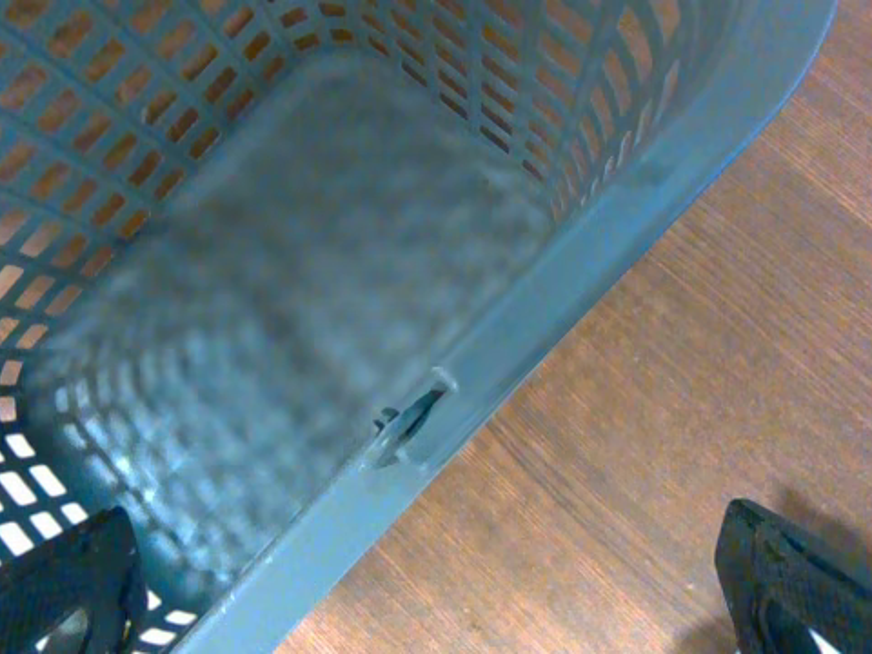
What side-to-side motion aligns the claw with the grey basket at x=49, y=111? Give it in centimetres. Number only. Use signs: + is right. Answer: -19.9
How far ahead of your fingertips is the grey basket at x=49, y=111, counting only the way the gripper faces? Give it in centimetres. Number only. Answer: 25.0
